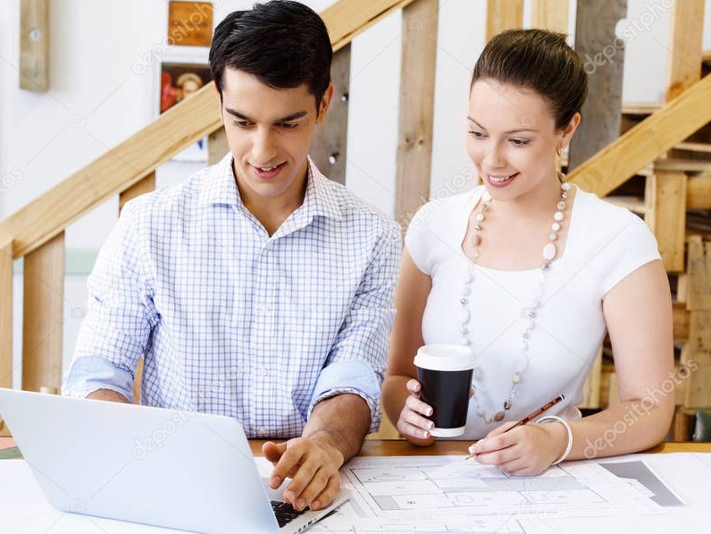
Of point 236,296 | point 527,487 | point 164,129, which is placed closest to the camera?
point 527,487

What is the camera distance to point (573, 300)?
5.71 feet

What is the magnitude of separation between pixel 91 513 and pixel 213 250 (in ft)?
1.77

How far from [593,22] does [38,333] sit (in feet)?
5.60

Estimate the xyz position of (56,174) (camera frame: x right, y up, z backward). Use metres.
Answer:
(-1.24, 0.38, -3.92)

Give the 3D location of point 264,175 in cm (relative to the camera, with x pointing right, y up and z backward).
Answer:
(-15, 15, -155)

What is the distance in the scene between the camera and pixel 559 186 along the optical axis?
1833 mm

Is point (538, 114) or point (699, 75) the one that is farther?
point (699, 75)

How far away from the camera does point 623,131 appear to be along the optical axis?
357 cm

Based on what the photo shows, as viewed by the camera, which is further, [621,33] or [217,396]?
[621,33]

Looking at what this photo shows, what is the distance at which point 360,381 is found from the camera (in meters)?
1.57

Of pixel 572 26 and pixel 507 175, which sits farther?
pixel 572 26

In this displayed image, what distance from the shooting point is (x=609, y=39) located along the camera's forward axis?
263 centimetres

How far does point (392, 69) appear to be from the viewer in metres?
4.09

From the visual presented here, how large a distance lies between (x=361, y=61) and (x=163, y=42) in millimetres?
833

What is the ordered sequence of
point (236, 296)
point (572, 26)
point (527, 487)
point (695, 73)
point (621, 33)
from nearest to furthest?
1. point (527, 487)
2. point (236, 296)
3. point (695, 73)
4. point (621, 33)
5. point (572, 26)

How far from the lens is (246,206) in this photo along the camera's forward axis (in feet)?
5.43

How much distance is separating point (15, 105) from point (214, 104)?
1.97m

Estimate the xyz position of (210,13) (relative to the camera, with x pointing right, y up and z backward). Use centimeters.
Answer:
(-61, 106, -395)

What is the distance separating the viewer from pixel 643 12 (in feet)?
13.8

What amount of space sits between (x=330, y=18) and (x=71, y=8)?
1999 mm

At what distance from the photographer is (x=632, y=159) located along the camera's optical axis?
264 cm

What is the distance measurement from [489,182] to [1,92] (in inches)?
111
